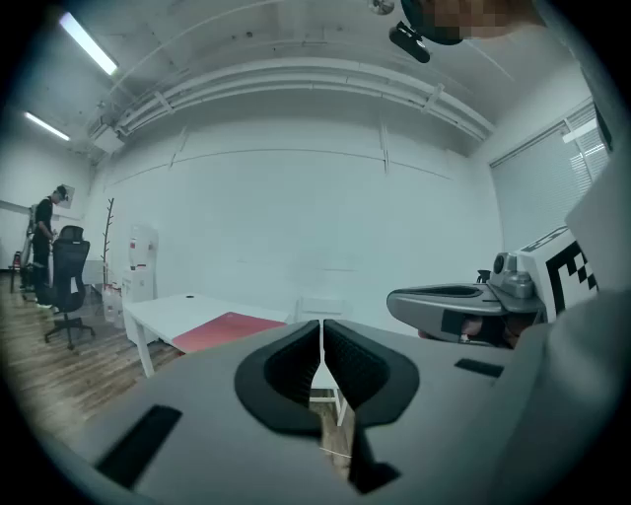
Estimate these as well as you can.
Q: Camera distance of the spot at pixel (338, 261)? I need it in cm. Just the number.
A: 121
Q: What distance is the spot at pixel (435, 211) from the camera at? I need it in cm. Just the number.
A: 126
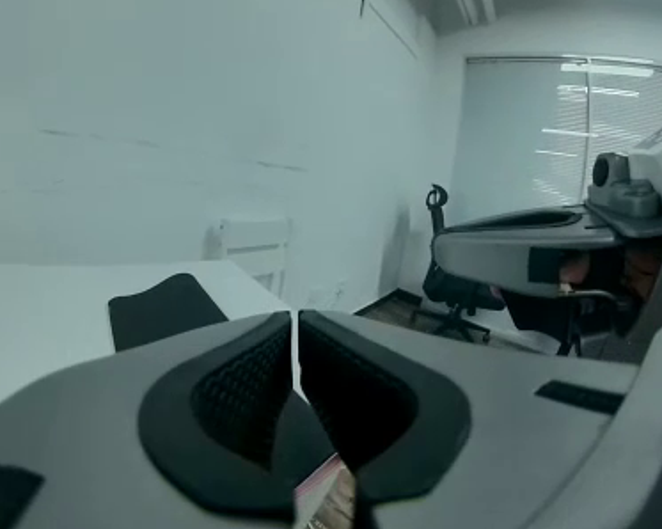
Q: Camera distance of the spot at pixel (222, 277)? I need it in cm. Just the number.
A: 70
Q: What distance is the spot at pixel (315, 276) from the camera at? I need it in cm. Just the number.
A: 150
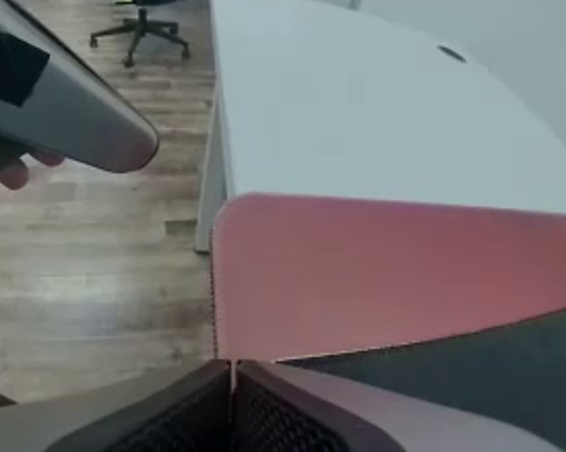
Q: Camera distance of the spot at pixel (213, 269)? I need it in cm. Just the number.
A: 14
Q: What distance is the spot at pixel (149, 341) from the camera at? I need it in cm. Just the number.
A: 79
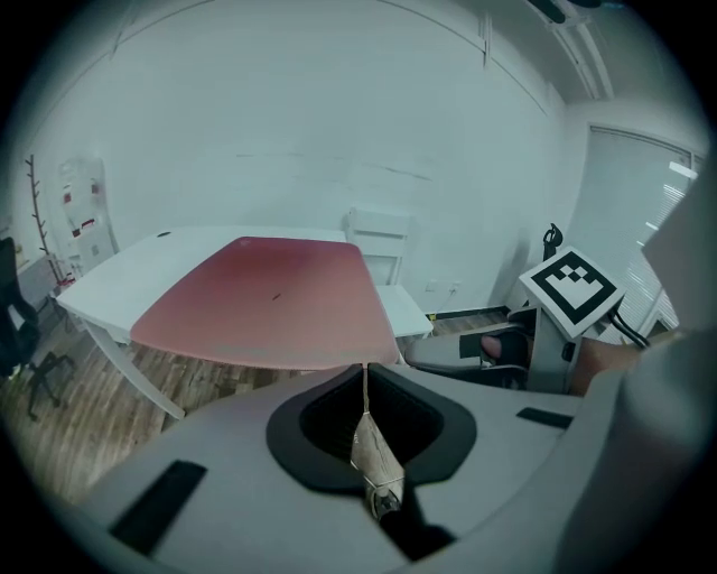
Q: Camera distance of the spot at pixel (259, 163)? I need it in cm. Just the number.
A: 62
Q: What distance is the spot at pixel (483, 235) from the camera at? I need it in cm. Just the number.
A: 110
